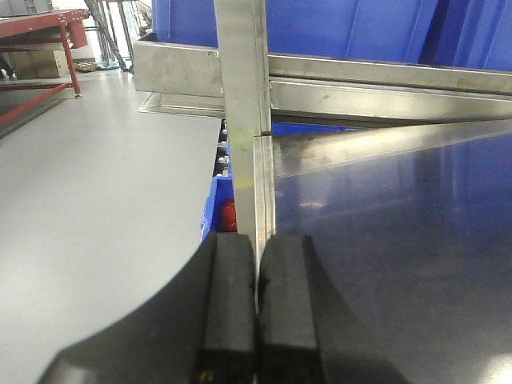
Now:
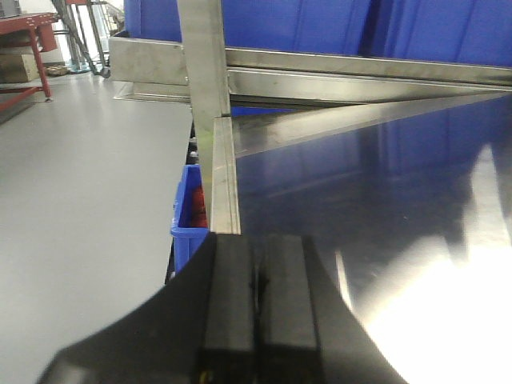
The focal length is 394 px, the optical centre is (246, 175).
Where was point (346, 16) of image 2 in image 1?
[409, 17]
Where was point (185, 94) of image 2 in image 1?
[219, 107]
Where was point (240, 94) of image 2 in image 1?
[284, 109]
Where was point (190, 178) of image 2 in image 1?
[219, 192]
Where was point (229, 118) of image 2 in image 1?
[269, 137]
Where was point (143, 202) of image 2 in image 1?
[168, 207]
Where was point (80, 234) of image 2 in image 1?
[103, 239]
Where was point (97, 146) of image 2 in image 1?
[123, 146]
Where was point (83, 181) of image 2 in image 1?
[109, 182]
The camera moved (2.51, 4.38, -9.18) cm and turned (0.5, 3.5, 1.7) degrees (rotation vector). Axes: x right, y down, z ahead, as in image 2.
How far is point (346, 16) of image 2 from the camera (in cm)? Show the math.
Same point in image 1: (409, 17)
Lens distortion: small
Corrected for the turn = (409, 17) rotated by (-0.5, -3.5, -1.7) degrees = (376, 20)
Parallax in x = 376 - 346 = 30 px
Pixels from centre = 376 - 246 = 130 px
Depth = (focal length * move right - pixels from centre * move ahead) / parallax = (394 * 2.51 - 130 * (-9.18)) / 30 = (988.94 - (-1193.4)) / 30 = 2182.34 / 30 = 72.7 cm
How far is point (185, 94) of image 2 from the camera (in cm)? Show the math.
Same point in image 1: (219, 107)
Lens distortion: small
Corrected for the turn = (219, 107) rotated by (-0.5, -3.5, -1.7) degrees = (193, 111)
Parallax in y = 111 - 94 = 17 px
Pixels from centre = 111 - 175 = -64 px
Depth = (focal length * move down - pixels from centre * move ahead) / parallax = (394 * 4.38 - (-64) * (-9.18)) / 17 = (1725.72 - 587.52) / 17 = 1138.2 / 17 = 67.0 cm
